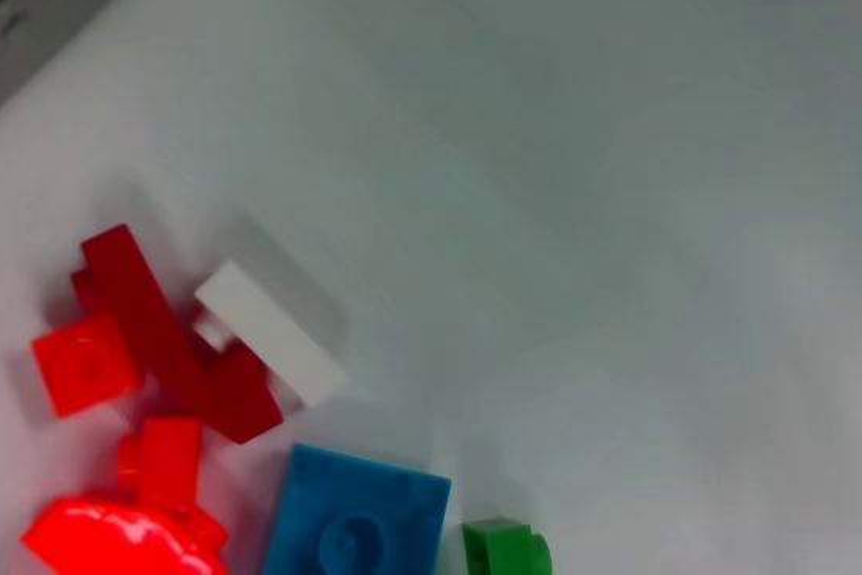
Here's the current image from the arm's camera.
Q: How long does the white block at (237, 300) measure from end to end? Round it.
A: 3cm.
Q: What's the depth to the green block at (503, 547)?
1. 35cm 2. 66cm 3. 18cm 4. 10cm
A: 3
